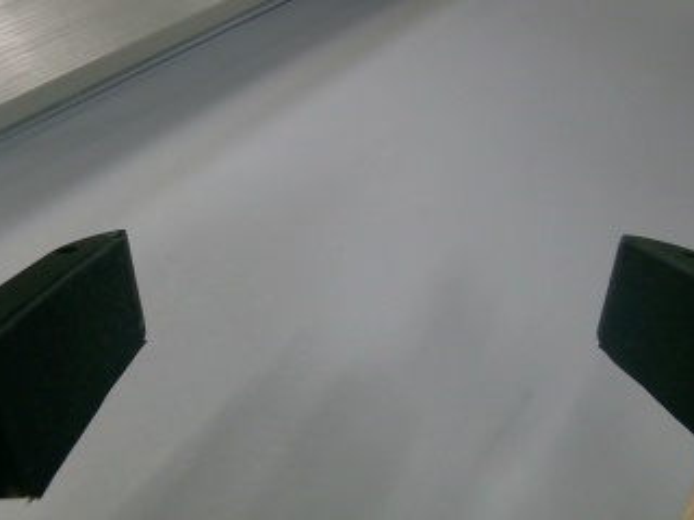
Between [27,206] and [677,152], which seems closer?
[27,206]

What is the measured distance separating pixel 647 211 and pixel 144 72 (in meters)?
0.219

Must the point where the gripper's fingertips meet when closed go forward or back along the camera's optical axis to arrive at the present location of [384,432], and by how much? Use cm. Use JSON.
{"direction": "forward", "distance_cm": 1.8}

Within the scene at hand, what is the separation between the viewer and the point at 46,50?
0.195 m

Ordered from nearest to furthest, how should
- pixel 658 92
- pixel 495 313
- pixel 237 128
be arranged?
pixel 495 313 < pixel 237 128 < pixel 658 92

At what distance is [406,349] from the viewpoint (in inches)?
5.64

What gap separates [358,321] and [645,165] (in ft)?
0.455

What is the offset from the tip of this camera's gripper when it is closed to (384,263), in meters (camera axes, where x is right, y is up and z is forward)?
(0.005, 0.001, 0.049)

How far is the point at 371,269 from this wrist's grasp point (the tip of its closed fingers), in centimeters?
4.7

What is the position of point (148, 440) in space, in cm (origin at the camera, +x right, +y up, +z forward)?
(-5.3, -4.9, 12.5)

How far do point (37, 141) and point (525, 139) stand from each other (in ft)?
0.655

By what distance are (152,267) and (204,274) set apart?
18 mm

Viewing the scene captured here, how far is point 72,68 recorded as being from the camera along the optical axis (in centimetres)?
18.9

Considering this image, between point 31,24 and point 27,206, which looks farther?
point 31,24

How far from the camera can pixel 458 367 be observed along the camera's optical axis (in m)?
0.141

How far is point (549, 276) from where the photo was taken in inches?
6.33

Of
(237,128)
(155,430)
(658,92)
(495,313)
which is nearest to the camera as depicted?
(155,430)

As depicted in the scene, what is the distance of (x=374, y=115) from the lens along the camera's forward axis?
203mm

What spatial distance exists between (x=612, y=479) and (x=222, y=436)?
0.343 ft

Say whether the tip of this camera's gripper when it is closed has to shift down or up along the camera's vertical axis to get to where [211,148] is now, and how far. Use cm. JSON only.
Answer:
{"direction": "up", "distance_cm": 4.7}

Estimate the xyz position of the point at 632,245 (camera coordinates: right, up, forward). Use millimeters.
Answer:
(51, 3, 85)

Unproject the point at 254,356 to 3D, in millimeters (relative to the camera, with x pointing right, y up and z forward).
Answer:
(-28, -29, 140)

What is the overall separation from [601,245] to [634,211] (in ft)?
0.081

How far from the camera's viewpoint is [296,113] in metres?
0.202

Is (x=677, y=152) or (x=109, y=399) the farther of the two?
(x=677, y=152)

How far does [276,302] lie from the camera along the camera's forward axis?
0.151 metres

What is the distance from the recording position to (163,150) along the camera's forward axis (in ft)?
0.609
